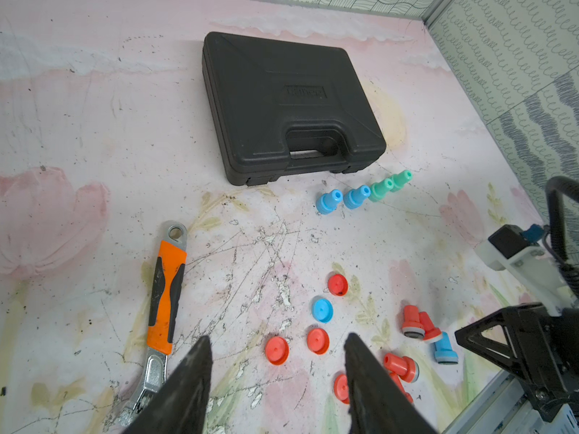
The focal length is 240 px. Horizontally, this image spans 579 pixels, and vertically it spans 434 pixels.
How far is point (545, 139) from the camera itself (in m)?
0.60

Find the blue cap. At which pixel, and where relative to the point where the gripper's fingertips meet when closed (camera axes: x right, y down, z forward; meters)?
(322, 309), offset (0.045, 0.060, 0.212)

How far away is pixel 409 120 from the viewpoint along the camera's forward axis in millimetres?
512

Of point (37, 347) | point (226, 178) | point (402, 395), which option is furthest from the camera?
point (226, 178)

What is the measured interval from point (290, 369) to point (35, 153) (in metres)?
0.35

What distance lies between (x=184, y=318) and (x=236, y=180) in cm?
15.5

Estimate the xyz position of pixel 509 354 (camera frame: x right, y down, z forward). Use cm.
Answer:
(25.5, 14.9, 29.9)

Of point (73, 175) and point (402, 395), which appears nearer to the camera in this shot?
point (402, 395)

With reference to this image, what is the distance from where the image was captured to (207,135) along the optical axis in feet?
1.07

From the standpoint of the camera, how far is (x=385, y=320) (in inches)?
13.41

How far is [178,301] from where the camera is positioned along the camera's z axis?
0.25 meters

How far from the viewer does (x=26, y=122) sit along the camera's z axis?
0.25 metres

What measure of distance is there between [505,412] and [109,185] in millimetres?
595

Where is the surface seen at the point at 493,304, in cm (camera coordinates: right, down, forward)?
(34.1, 13.7, 42.8)

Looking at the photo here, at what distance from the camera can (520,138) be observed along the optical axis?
64.2cm

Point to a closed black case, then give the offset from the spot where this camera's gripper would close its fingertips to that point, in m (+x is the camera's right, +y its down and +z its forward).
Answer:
[289, 105], offset (0.004, -0.182, 0.213)

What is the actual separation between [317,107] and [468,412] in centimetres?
43.3

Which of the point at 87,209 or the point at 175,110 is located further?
the point at 175,110

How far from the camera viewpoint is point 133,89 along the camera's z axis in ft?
1.00

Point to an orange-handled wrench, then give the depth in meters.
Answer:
[165,297], 0.238 meters
